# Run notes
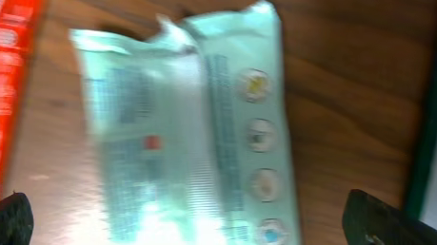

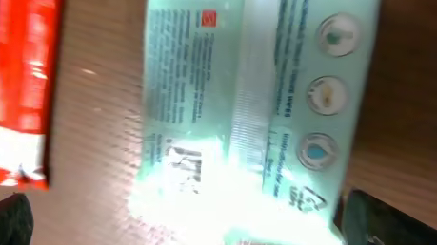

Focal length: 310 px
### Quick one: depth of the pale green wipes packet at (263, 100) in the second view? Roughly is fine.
About 105 millimeters.

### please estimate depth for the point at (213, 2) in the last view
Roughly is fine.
About 100 millimeters.

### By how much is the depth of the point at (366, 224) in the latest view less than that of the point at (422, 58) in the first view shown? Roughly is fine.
49 millimeters.

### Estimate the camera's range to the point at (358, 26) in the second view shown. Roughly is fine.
About 98 millimeters.

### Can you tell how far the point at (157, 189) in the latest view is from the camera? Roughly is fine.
About 123 millimeters.

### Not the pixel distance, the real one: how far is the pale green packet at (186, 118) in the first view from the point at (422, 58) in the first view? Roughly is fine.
About 104 millimeters.

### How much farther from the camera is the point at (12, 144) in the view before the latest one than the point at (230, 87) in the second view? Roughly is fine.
28 millimeters.

